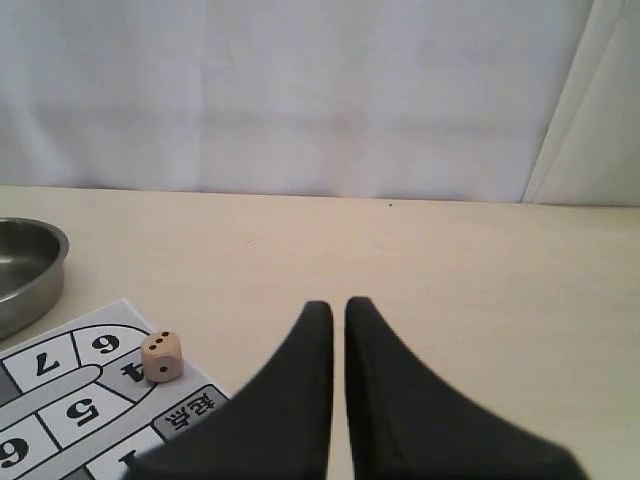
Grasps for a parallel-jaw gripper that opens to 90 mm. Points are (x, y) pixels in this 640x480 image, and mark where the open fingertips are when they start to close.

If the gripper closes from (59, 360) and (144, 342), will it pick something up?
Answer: No

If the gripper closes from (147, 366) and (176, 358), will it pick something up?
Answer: No

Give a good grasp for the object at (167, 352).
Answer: [[128, 372], [196, 357]]

